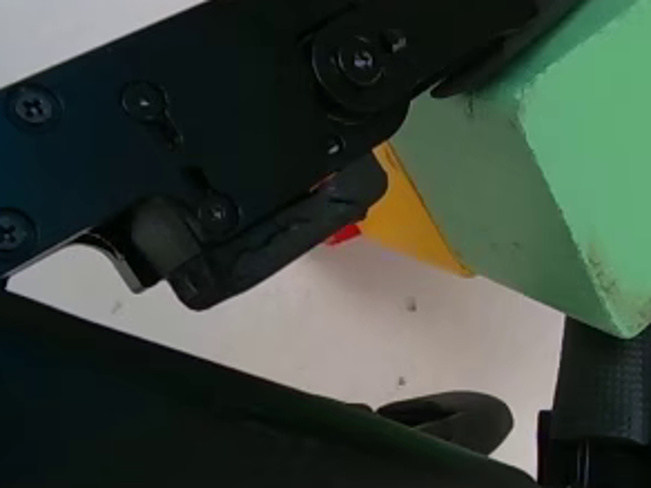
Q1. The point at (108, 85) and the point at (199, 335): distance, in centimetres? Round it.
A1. 20 centimetres.

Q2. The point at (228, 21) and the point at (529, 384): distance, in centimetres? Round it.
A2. 26 centimetres.

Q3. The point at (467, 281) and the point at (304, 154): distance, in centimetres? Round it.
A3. 22 centimetres.

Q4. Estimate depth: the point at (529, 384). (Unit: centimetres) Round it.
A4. 32 centimetres.

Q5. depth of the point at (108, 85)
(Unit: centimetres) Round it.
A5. 8 centimetres.

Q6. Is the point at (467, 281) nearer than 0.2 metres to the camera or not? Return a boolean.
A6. False

